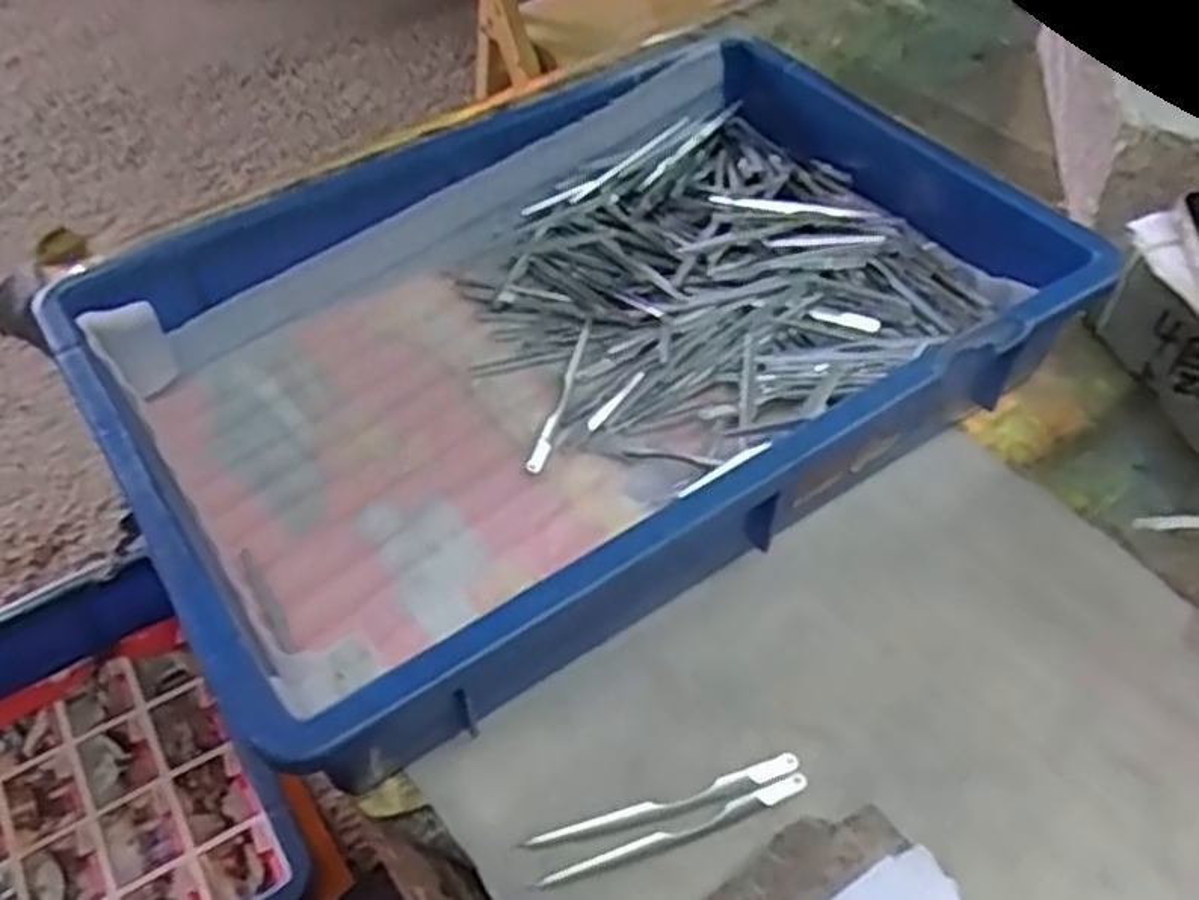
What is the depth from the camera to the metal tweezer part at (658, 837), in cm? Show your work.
Edges: (550, 888), (807, 777)
Real size across the view ≈ 10.1 cm
Size in the image = sqrt((807 - 550)^2 + (888 - 777)^2) = 280 px
Focal length ≈ 1010 px
Depth = focal length * real size / size in the image = 1010 * 10.1 / 280 = 36.4 cm
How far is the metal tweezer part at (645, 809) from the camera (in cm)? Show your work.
Edges: (529, 849), (798, 760)
Real size across the view ≈ 10.5 cm
Size in the image = sqrt((798 - 529)^2 + (849 - 760)^2) = 283 px
Depth = focal length * real size / size in the image = 1010 * 10.5 / 283 = 37.5 cm
